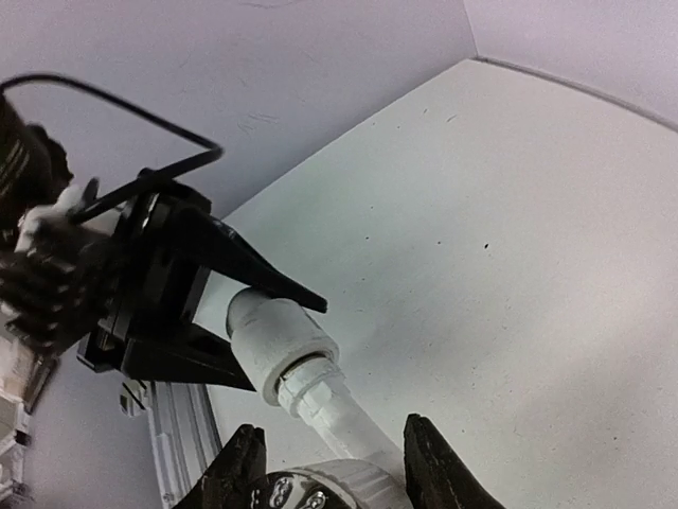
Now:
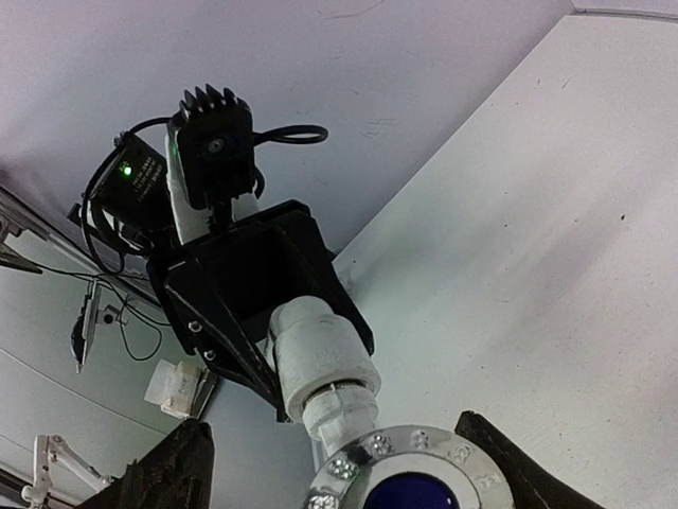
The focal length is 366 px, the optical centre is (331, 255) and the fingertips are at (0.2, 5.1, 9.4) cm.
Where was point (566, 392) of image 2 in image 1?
[419, 402]
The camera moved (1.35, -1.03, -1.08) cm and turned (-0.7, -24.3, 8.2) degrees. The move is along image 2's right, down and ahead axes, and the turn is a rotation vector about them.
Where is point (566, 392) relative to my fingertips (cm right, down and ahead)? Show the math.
Match in image 1: (419, 402)
Lens distortion: too large to triangulate
Estimated depth ≈ 25.2 cm
Right of the camera ≈ 20.0 cm
Down from the camera ≈ 11.7 cm
From the fingertips = (right, down, depth) − fingertips = (20.0, 11.7, 25.2) − (0.2, 5.1, 9.4) = (19.8, 6.6, 15.8) cm
Between the fingers? no
